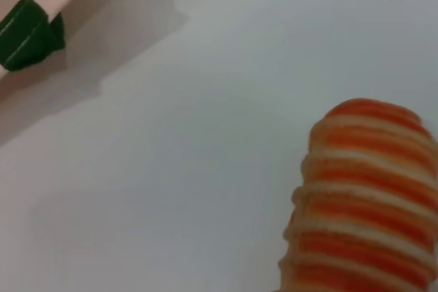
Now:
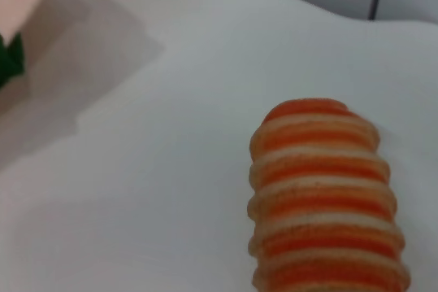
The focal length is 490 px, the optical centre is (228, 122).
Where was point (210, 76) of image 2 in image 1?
[235, 45]
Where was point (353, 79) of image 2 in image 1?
[373, 47]
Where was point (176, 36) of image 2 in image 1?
[204, 9]
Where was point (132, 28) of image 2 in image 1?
[162, 3]
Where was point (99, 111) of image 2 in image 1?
[132, 77]
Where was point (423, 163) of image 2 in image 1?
out of view
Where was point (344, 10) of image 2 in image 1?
out of view
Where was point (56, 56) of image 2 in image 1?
[91, 28]
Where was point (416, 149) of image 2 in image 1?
[433, 111]
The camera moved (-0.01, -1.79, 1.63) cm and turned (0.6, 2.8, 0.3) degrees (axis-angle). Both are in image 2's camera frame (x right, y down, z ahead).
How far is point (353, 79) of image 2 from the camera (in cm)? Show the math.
Match in image 1: (373, 47)
Lens distortion: small
With the camera's turn undone = (373, 47) rotated by (-0.6, -2.8, -0.3) degrees = (347, 53)
Parallax in y = 53 - 79 = -26 px
Pixels from centre = 53 - 122 = -69 px
Depth = (focal length * move down - pixels from centre * move ahead) / parallax = (490 * (-1.79) - (-69) * 1.63) / (-26) = (-877.1 - (-112.47)) / (-26) = -764.63 / (-26) = 29.4 cm
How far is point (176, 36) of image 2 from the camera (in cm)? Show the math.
Match in image 1: (204, 9)
Lens distortion: small
With the camera's turn undone = (204, 9) rotated by (-0.6, -2.8, -0.3) degrees = (179, 14)
Parallax in y = 14 - 36 = -22 px
Pixels from centre = 14 - 122 = -108 px
Depth = (focal length * move down - pixels from centre * move ahead) / parallax = (490 * (-1.79) - (-108) * 1.63) / (-22) = (-877.1 - (-176.04)) / (-22) = -701.06 / (-22) = 31.9 cm
